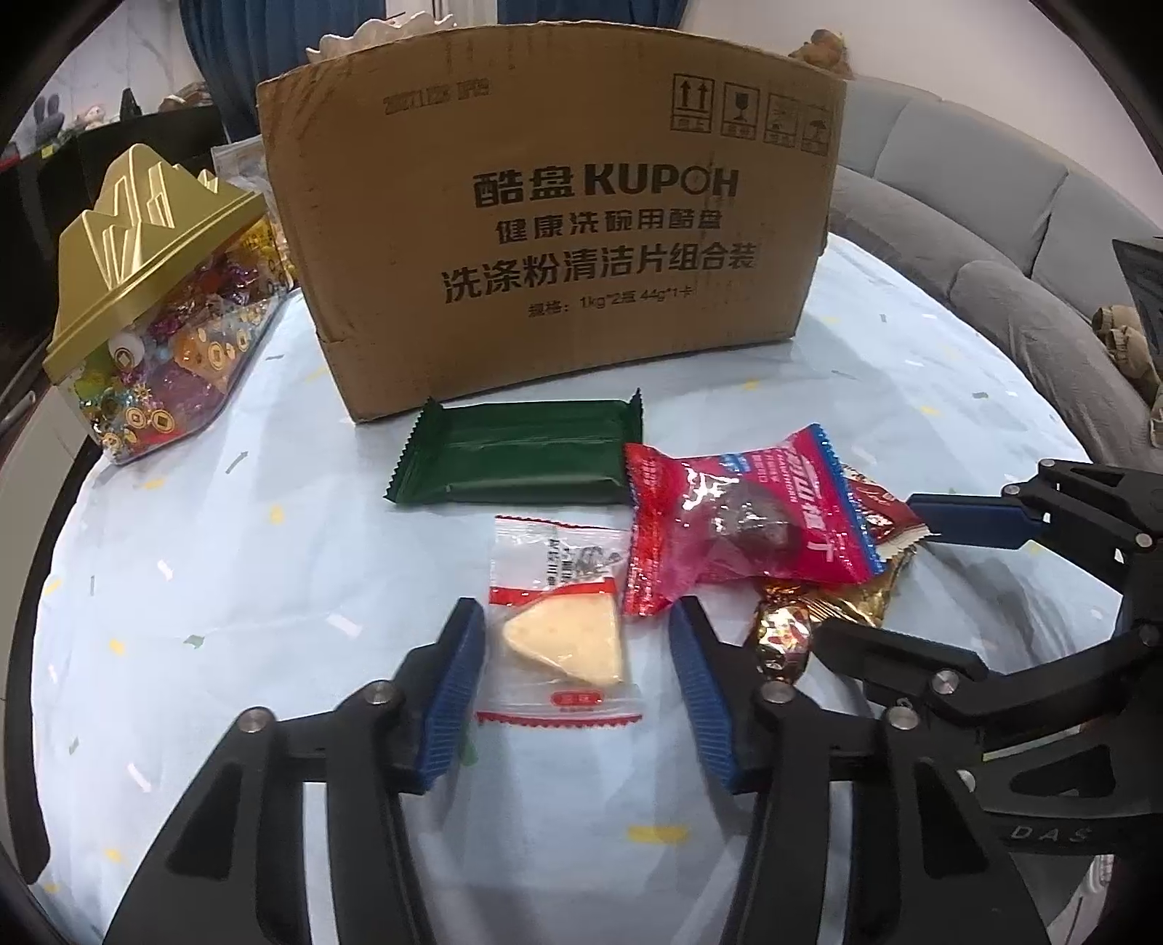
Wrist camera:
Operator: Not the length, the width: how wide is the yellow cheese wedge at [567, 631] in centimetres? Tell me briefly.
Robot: Somewhere near 2.9 cm.
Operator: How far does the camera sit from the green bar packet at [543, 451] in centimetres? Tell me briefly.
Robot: About 15.7 cm.
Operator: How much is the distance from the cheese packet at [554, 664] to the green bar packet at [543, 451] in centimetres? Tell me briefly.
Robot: Close to 7.6 cm.
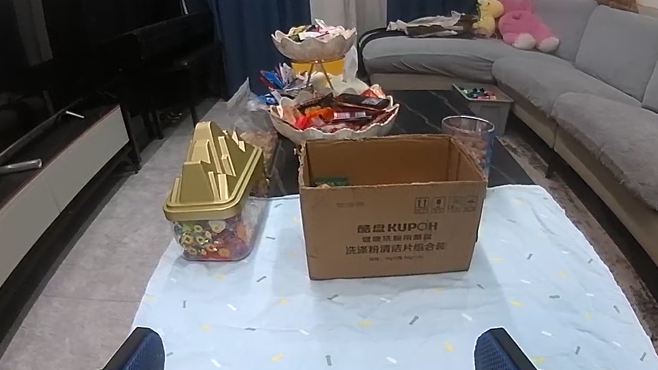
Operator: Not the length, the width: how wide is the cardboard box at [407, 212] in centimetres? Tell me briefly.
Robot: Somewhere near 23.0 cm.
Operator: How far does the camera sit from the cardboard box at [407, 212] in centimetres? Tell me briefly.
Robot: About 45.8 cm.
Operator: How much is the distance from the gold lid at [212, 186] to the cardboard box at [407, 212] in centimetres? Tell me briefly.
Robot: Close to 27.3 cm.
